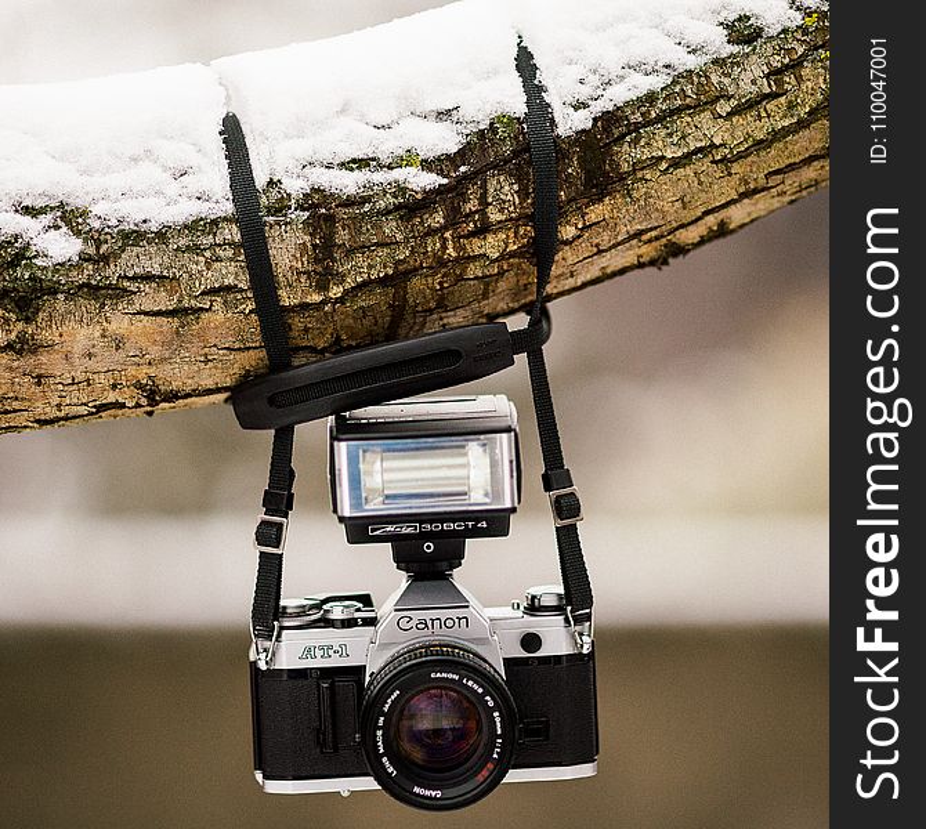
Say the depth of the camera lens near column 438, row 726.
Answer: 72.7 cm
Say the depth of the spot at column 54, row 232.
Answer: 64.3 cm
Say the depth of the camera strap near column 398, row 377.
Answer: 67.7 cm
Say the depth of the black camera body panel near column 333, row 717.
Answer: 73.6 cm
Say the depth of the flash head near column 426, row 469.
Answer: 70.7 cm
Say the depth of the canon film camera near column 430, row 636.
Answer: 72.3 cm
